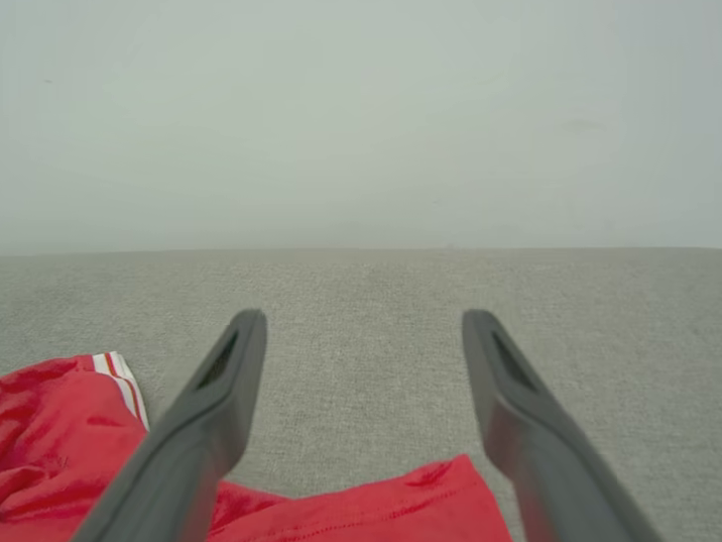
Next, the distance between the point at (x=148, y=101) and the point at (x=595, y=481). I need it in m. It comes to 0.674 m.
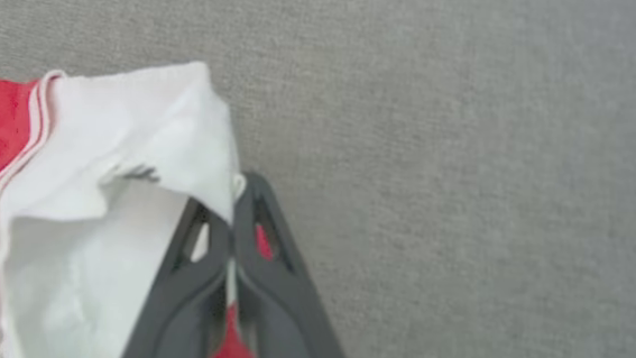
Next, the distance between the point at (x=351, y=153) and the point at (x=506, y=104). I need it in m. It comes to 0.073 m.
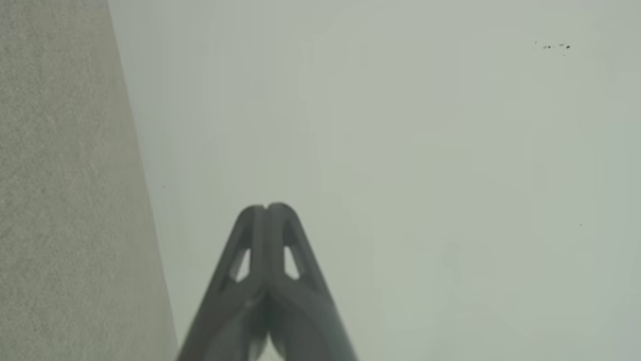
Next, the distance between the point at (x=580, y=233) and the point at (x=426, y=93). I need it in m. It comes to 0.392 m.
